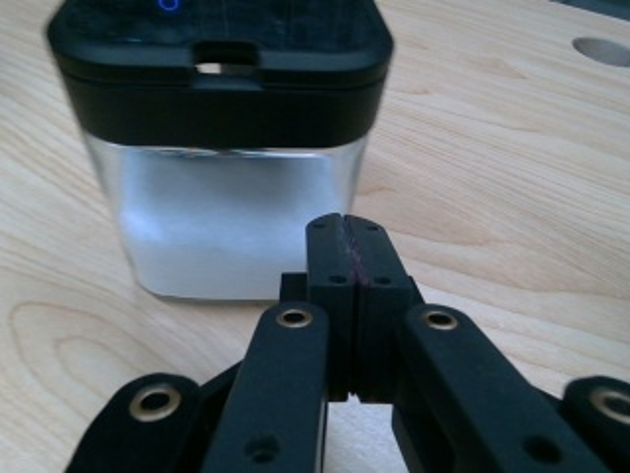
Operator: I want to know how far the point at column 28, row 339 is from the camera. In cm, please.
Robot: 12.9 cm
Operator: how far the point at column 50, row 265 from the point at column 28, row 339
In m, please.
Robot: 0.029 m
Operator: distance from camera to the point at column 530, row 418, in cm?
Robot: 5.2 cm
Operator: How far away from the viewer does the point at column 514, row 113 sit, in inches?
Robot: 9.8 in
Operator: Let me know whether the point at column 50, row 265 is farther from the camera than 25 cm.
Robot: no
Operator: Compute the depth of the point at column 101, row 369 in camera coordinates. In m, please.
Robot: 0.125 m
